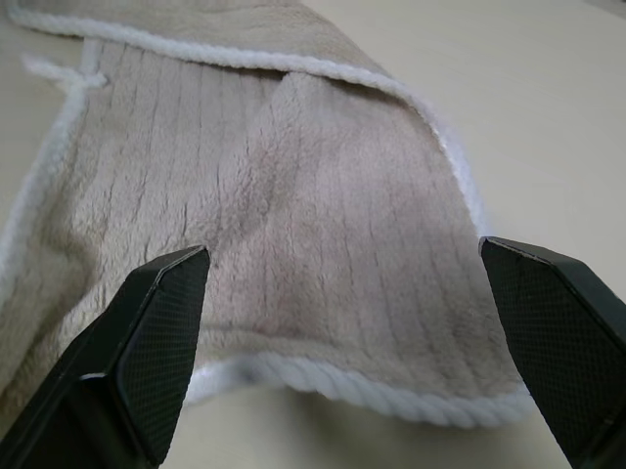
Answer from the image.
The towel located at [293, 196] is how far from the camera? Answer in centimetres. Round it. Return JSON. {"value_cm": 16}
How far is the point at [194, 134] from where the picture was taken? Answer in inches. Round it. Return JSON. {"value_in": 7}
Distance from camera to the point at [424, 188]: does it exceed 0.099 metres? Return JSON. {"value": true}
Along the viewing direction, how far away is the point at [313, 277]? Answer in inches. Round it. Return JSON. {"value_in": 6}
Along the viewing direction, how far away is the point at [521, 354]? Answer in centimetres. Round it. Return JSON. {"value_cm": 8}
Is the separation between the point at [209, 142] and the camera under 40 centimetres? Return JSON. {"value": true}
